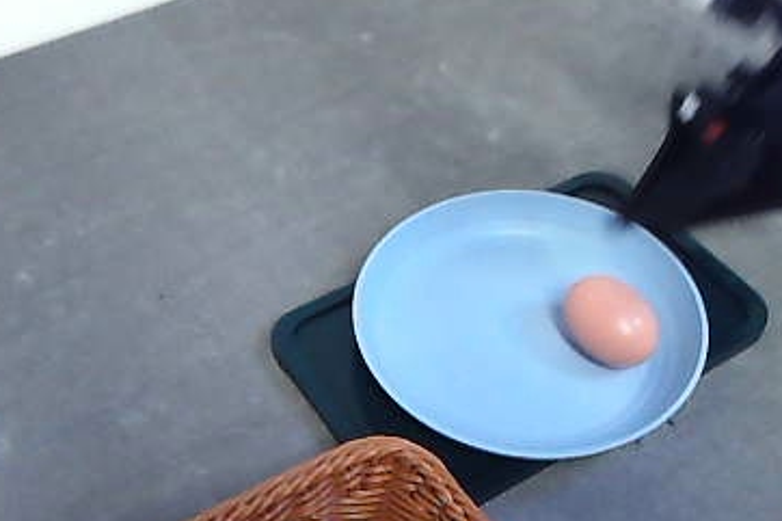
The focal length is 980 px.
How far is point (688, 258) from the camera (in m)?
0.63
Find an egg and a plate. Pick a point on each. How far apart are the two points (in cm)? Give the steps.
Egg: at (612, 323), depth ≈ 57.2 cm
Plate: at (463, 286), depth ≈ 61.6 cm
Difference in the image plane ≈ 8.6 cm
Depth difference = 61.6 - 57.2 = 4.4 cm
Total distance = √(difference in the image plane² + depth difference²) = √(8.6² + 4.4²) = 9.7 cm
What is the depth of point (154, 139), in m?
0.71
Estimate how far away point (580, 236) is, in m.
0.64
